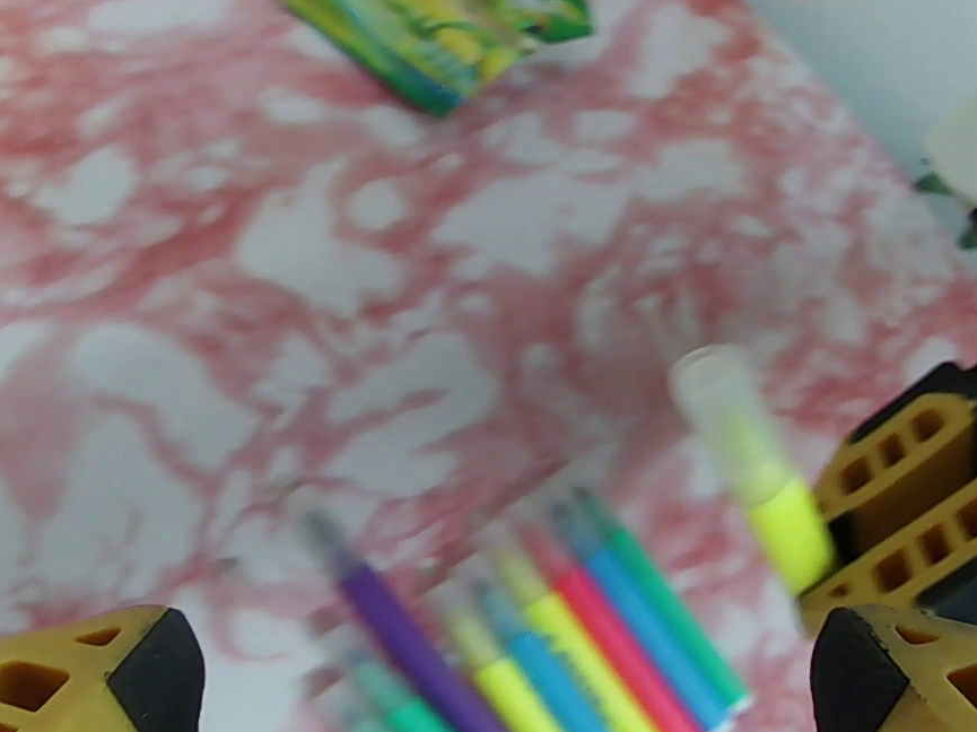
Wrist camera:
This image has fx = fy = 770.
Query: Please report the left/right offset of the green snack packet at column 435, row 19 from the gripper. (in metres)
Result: 0.016 m left
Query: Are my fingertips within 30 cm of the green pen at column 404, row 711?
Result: Yes
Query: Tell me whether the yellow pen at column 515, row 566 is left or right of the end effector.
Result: Right
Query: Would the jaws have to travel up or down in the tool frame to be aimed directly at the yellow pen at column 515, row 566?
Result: Down
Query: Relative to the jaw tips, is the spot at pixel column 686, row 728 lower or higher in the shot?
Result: Lower
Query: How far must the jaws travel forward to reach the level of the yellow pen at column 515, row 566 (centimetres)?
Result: 13.5 cm
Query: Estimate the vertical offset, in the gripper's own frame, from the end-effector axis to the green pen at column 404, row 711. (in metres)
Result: 0.148 m down
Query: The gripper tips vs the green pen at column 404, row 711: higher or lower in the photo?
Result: Higher
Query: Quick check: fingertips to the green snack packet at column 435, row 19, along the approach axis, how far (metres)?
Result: 0.376 m
